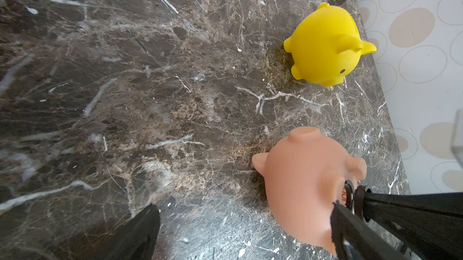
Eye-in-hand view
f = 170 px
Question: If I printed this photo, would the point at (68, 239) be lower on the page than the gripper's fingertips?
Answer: yes

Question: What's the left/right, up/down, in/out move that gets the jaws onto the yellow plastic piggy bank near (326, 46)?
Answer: right: 12.2 centimeters, up: 6.1 centimeters and forward: 21.0 centimeters

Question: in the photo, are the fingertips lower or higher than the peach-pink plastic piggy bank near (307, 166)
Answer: lower

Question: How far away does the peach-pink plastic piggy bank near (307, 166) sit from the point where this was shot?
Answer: approx. 16.7 centimeters

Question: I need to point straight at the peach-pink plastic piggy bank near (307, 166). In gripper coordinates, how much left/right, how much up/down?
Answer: right: 6.1 centimeters and down: 2.8 centimeters

